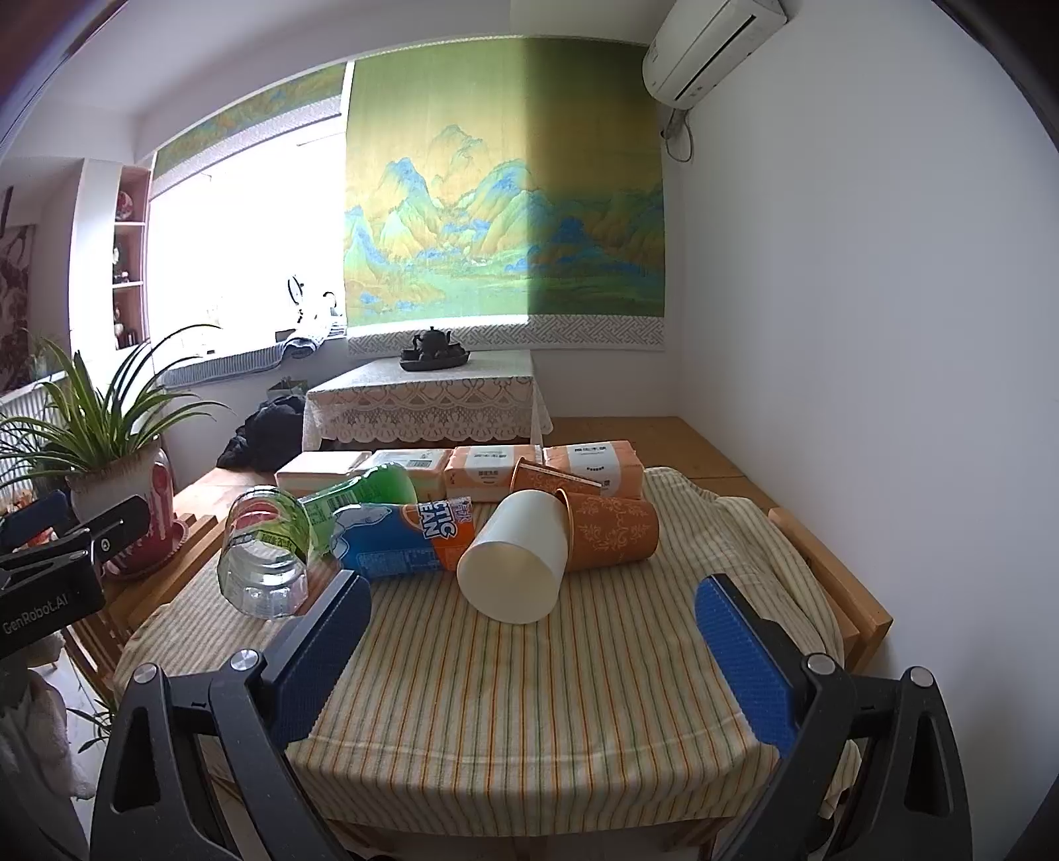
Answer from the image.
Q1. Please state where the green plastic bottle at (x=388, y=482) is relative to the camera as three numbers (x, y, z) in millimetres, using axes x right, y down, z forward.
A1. [-147, 24, 398]

